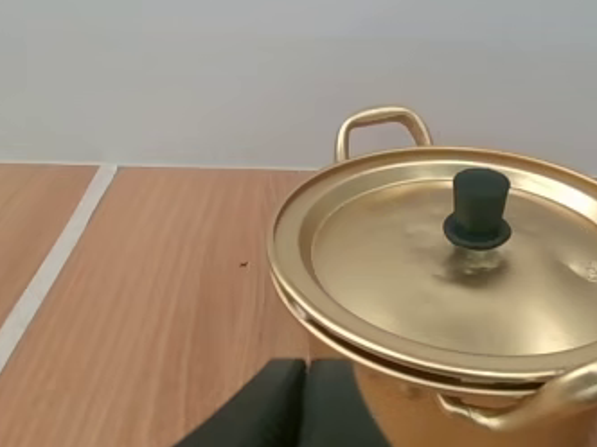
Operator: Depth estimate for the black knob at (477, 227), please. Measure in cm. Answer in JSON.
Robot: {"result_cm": 28.1}
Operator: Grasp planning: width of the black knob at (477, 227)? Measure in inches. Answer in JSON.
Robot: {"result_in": 0.8}
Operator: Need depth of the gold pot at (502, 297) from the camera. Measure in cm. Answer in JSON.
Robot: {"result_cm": 25.9}
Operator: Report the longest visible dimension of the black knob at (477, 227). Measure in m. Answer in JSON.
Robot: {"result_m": 0.032}
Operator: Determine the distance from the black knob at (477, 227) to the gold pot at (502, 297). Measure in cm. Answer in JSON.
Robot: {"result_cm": 3.4}
